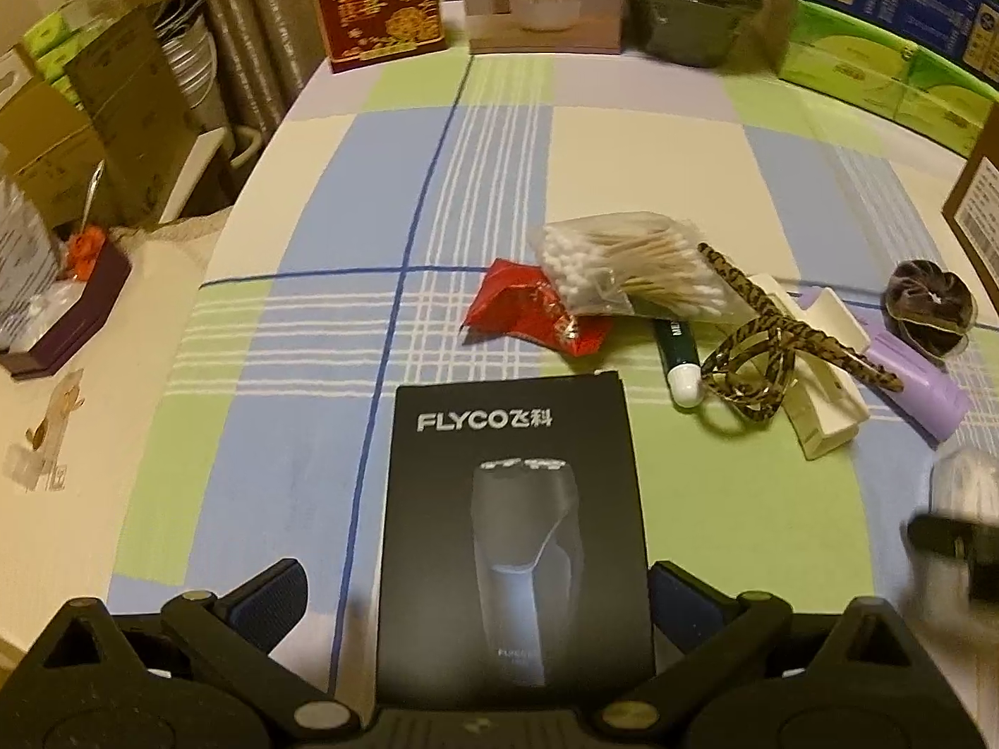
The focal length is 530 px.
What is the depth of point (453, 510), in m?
0.15
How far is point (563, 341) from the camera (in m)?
0.22
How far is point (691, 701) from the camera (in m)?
0.06
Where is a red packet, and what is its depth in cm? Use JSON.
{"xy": [516, 299], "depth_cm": 22.2}
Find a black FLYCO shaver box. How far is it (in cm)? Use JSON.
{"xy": [524, 607], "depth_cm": 12.6}
